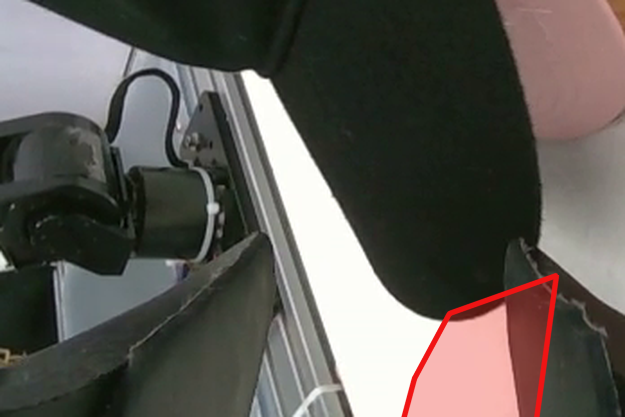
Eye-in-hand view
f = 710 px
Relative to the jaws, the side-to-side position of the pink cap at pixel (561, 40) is 4 cm right.
